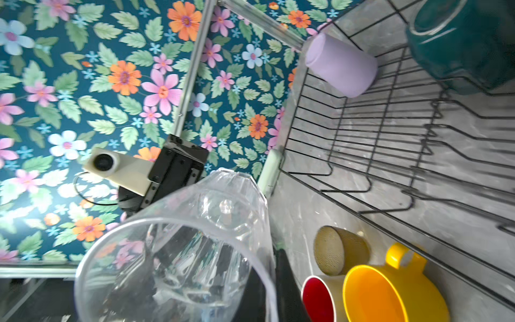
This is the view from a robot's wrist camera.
(1) Would a gripper entering from the right border of the photo reach the yellow mug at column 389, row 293 sooner than one entering from the left border?
Solution: Yes.
(2) Would the lilac tumbler have a bigger row number than the yellow mug in an image array where row 0 is the top?
Solution: No.
(3) Discarding the one that sits lower in the picture, which of the yellow mug or the lilac tumbler is kept?
Solution: The lilac tumbler.
